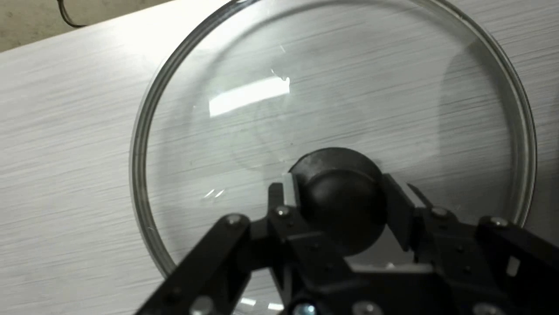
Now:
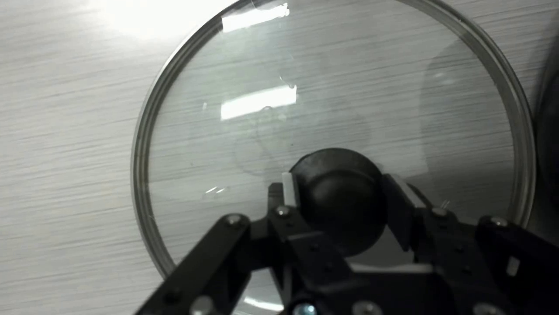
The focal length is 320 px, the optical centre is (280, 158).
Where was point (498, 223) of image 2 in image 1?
on the gripper
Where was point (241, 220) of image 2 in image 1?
on the gripper
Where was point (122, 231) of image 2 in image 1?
hidden
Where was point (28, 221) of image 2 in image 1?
[107, 262]
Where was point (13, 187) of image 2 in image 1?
[93, 233]
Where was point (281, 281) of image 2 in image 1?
on the gripper
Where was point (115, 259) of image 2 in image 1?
hidden
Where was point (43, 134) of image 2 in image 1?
[118, 186]
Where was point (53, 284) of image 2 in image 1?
out of view
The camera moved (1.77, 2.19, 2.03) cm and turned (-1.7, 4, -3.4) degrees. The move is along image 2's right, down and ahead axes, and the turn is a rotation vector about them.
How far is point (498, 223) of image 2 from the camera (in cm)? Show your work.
Same point in image 1: it moves with the camera, so can't triangulate
Depth ≈ 11.8 cm
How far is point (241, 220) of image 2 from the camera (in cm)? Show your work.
Same point in image 1: it moves with the camera, so can't triangulate
Depth ≈ 11.7 cm
